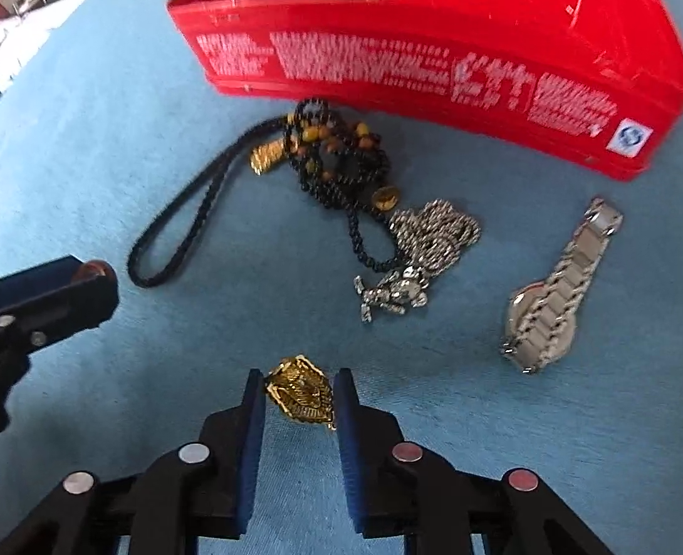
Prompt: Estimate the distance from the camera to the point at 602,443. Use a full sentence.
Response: The distance between the camera and the point at 602,443 comes out to 11.7 centimeters.

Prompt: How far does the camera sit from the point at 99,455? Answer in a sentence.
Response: The point at 99,455 has a depth from the camera of 14.2 centimeters.

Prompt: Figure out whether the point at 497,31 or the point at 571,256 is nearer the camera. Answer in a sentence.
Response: Of the point at 571,256 and the point at 497,31, the lower depth value goes to the point at 497,31.

